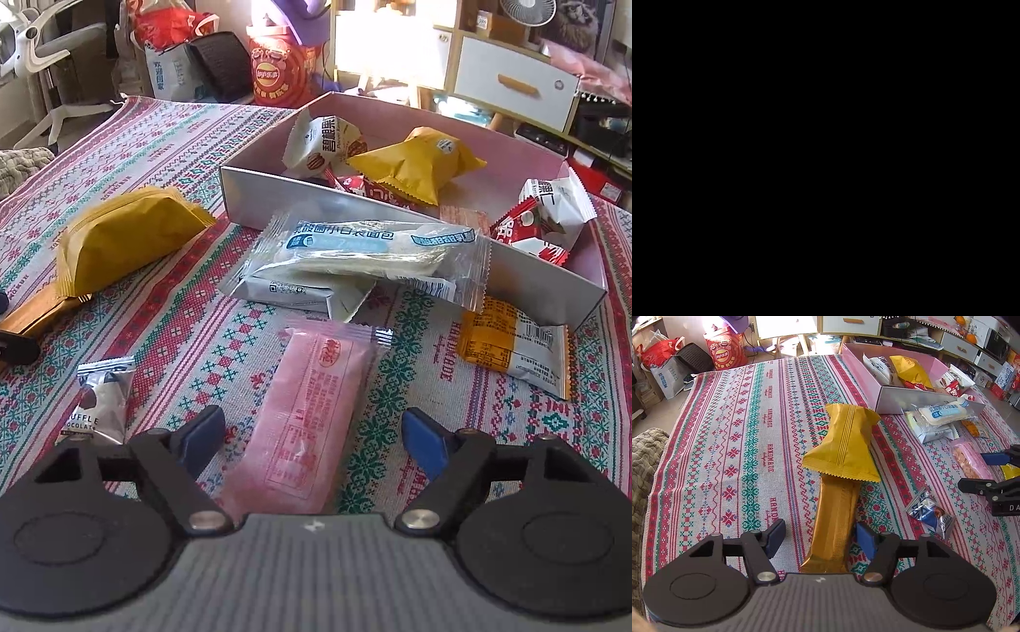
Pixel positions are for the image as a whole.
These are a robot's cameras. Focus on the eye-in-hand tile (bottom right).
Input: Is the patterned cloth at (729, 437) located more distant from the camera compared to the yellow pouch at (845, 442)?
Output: Yes.
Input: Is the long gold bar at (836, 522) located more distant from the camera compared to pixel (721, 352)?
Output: No.
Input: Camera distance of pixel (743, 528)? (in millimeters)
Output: 158 mm.
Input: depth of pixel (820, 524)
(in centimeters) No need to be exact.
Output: 15 cm.
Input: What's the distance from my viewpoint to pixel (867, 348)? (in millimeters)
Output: 299 mm.
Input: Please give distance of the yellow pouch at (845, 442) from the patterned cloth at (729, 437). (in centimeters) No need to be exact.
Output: 16 cm.
